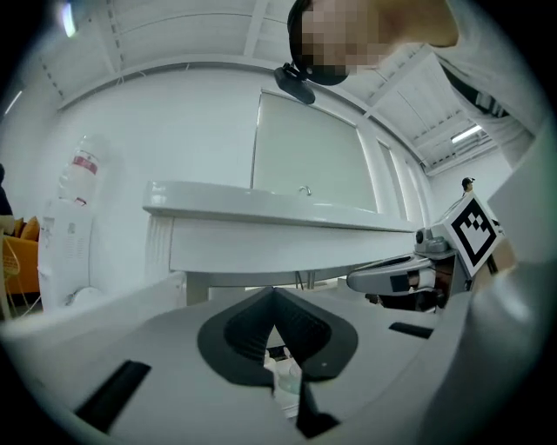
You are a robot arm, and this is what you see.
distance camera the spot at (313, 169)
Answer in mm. About 1111 millimeters from the camera.
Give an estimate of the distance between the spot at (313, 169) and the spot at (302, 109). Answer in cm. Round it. Straight line: 83 centimeters.
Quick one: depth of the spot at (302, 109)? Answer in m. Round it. Estimated at 1.23 meters.
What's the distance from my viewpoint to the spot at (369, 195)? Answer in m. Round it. Estimated at 1.32 meters.
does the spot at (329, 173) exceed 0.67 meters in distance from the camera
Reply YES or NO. YES
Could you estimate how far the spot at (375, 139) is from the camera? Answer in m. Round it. It's 1.37 meters away.
